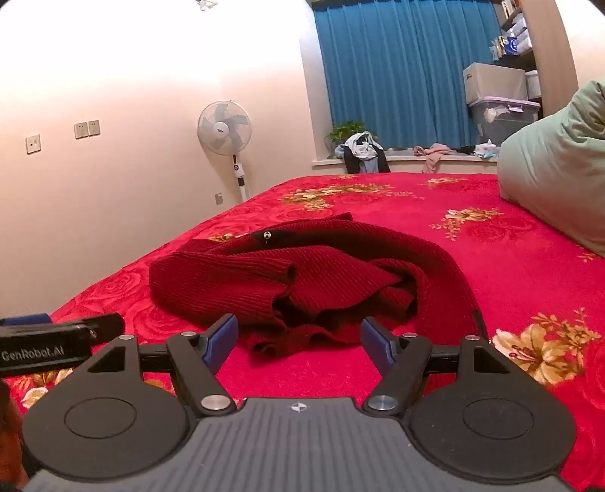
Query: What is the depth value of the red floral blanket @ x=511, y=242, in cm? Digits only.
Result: 53.5
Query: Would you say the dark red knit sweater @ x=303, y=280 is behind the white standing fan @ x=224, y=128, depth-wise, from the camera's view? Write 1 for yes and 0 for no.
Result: 0
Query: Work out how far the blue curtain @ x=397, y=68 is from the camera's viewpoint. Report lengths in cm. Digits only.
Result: 212.2
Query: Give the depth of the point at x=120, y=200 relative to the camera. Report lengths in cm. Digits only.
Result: 142.8
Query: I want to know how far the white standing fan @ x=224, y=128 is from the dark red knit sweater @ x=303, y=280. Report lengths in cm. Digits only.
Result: 191.1
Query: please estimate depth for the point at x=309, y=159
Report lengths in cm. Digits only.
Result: 217.5
